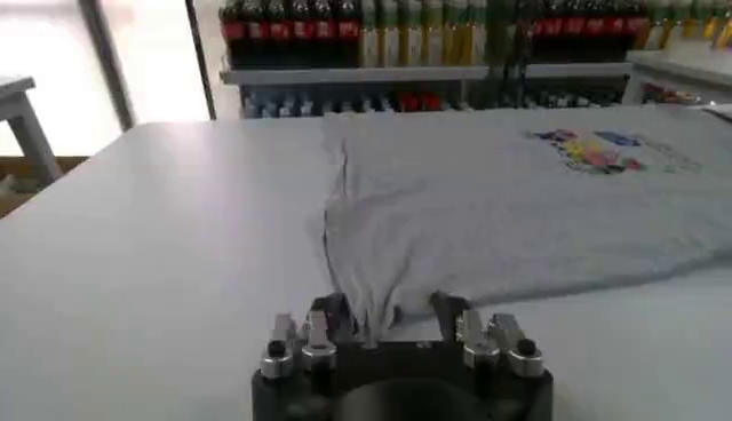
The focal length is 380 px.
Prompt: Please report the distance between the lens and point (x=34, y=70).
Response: 1.77 metres

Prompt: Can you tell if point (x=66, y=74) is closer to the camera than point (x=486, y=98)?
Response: no

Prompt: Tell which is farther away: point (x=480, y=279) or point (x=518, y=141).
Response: point (x=518, y=141)

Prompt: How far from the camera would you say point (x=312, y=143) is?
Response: 0.47 metres

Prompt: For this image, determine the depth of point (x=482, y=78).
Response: 1.31 metres

